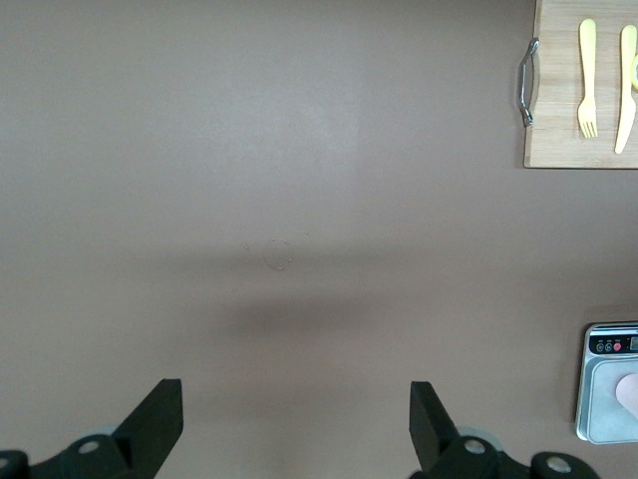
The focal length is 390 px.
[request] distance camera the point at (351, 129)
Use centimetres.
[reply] 54.4 cm
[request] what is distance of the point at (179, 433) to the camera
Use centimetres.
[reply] 15.1 cm
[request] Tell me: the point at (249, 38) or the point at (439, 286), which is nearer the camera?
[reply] the point at (249, 38)
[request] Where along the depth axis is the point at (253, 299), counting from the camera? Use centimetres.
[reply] 57.3 cm
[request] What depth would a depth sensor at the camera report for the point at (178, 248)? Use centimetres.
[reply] 55.2 cm
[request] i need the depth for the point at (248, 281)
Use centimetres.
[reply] 56.8 cm
